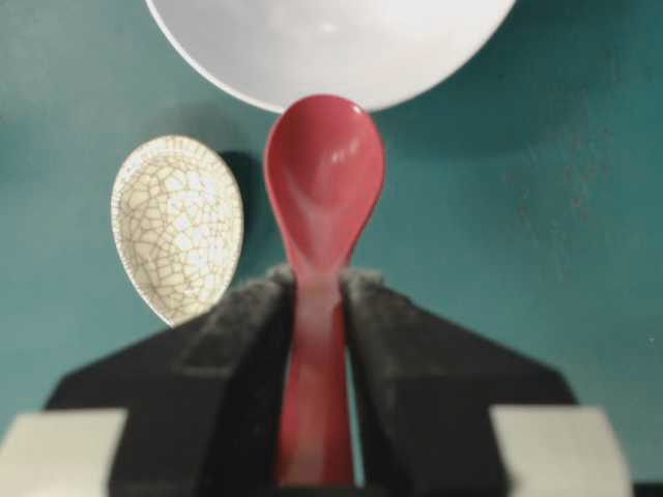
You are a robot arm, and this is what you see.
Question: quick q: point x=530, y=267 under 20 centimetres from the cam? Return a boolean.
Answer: false

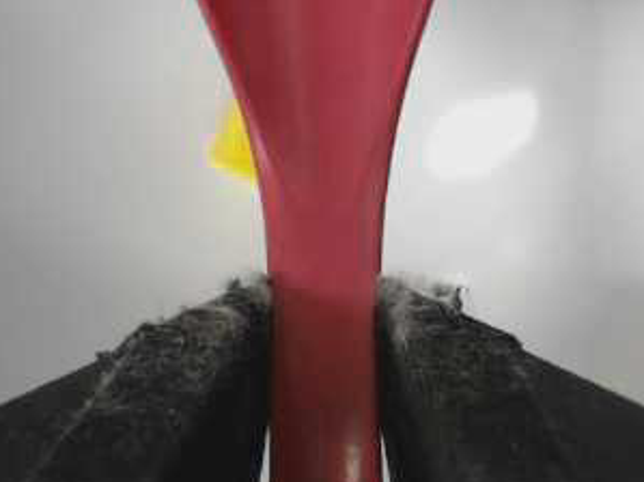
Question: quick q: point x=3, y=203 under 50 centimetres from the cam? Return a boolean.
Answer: true

